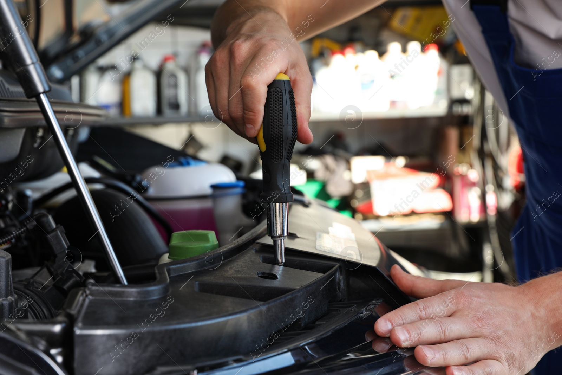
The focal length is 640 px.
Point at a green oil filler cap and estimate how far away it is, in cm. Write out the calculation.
Location: (191, 243)
Endpoints: (168, 248), (216, 238)
Apparent size = sqrt((216 - 168)^2 + (248 - 238)^2) = 49 px
Real size: about 5.5 cm
Distance from the camera = focal length * real size / apparent size = 640 * 5.5 / 49 = 71.8 cm
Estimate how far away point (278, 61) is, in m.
0.728
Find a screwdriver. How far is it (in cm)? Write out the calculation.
Location: (278, 159)
Endpoints: (276, 264), (280, 73)
Apparent size = sqrt((280 - 276)^2 + (264 - 73)^2) = 191 px
Real size: about 21.3 cm
Distance from the camera = focal length * real size / apparent size = 640 * 21.3 / 191 = 71.4 cm
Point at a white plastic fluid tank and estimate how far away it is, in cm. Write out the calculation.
Location: (185, 179)
Endpoints: (144, 184), (233, 173)
Apparent size = sqrt((233 - 144)^2 + (184 - 173)^2) = 90 px
Real size: about 15.5 cm
Distance from the camera = focal length * real size / apparent size = 640 * 15.5 / 90 = 110.2 cm
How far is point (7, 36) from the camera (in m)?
0.644
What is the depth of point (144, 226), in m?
0.916
